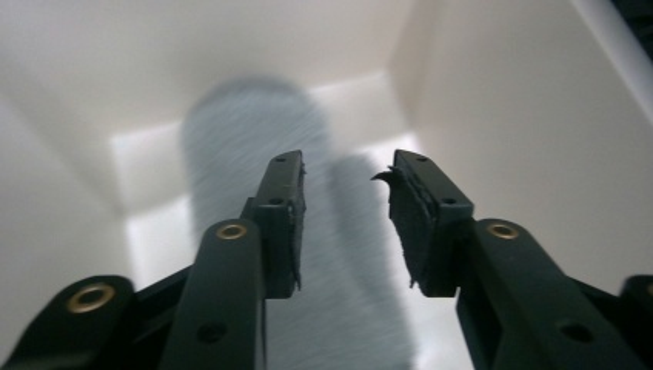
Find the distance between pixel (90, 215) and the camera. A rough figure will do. 0.19 m
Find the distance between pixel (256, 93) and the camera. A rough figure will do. 0.24 m
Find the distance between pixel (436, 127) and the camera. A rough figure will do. 0.23 m
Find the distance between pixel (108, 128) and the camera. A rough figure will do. 0.22 m
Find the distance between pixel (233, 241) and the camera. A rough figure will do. 0.07 m
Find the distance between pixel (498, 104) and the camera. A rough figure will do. 0.18 m
